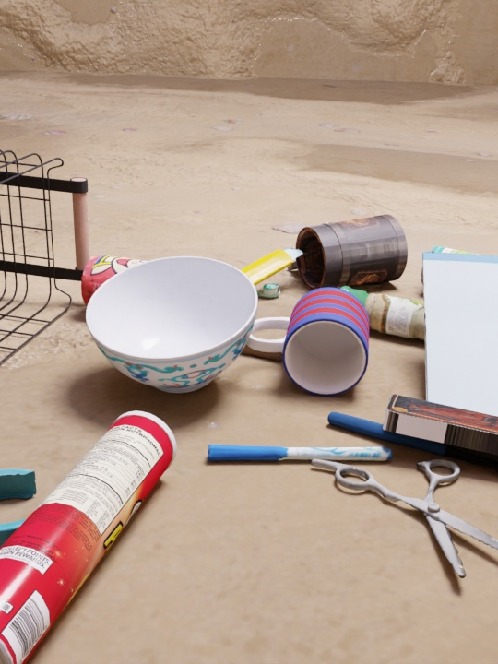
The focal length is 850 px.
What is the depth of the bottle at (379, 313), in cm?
87.3
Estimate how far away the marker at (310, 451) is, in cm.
64.9
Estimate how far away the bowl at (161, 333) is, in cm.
73.6
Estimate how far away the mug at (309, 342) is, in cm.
76.6
